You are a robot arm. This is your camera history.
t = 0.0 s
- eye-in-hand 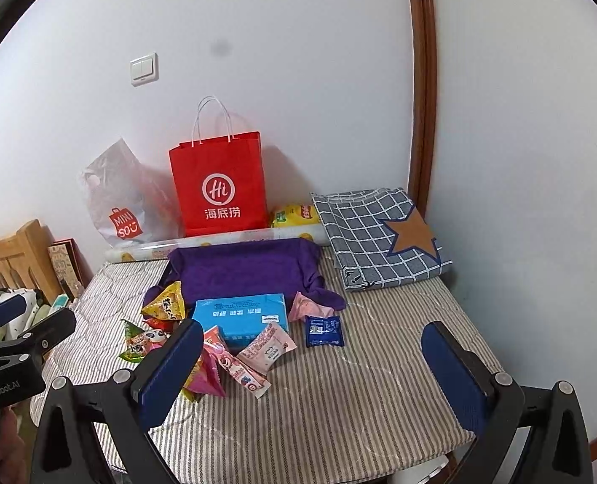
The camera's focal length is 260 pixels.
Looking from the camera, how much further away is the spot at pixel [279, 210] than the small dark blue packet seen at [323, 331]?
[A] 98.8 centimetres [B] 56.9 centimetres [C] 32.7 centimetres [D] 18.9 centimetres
[C] 32.7 centimetres
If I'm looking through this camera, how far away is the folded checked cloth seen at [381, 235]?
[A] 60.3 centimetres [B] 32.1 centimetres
[A] 60.3 centimetres
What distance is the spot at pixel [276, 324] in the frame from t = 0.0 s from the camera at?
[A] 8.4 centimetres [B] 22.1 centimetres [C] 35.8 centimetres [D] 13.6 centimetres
[C] 35.8 centimetres
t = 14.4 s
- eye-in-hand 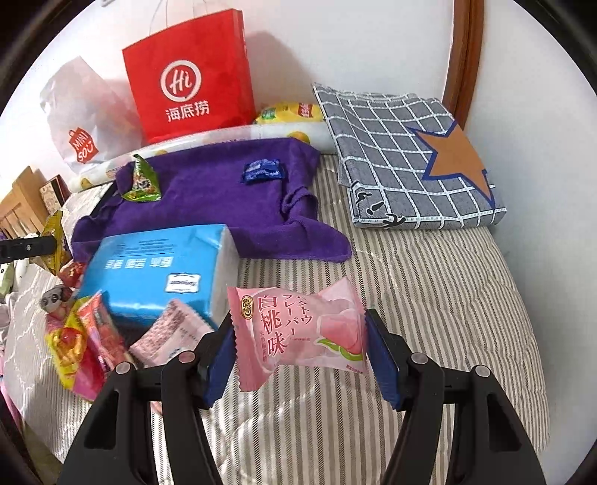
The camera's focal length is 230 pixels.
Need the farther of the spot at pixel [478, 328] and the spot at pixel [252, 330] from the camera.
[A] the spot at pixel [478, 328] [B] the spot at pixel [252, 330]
[A] the spot at pixel [478, 328]
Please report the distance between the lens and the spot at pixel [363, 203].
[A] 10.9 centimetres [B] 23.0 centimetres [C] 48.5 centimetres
[B] 23.0 centimetres
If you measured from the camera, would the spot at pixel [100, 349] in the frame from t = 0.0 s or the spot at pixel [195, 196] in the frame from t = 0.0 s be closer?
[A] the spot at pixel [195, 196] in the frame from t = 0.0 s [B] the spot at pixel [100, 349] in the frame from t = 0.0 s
[B] the spot at pixel [100, 349] in the frame from t = 0.0 s
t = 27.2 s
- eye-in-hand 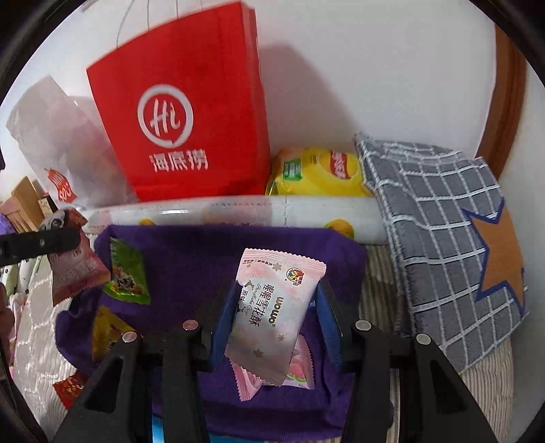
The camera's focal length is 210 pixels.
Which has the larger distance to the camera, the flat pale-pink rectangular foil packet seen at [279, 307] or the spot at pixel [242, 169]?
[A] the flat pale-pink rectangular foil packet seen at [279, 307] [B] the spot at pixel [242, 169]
[B] the spot at pixel [242, 169]
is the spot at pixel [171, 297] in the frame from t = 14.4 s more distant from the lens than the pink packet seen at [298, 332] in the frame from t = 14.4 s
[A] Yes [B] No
[A] Yes
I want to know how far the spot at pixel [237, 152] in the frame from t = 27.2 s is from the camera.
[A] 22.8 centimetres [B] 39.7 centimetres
[A] 22.8 centimetres
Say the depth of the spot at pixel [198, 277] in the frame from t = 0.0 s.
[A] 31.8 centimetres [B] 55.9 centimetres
[B] 55.9 centimetres
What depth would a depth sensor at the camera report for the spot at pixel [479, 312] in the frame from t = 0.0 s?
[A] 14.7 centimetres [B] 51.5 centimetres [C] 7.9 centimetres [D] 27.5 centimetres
[B] 51.5 centimetres
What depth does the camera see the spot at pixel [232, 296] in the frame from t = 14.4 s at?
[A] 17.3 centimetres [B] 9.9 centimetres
[B] 9.9 centimetres
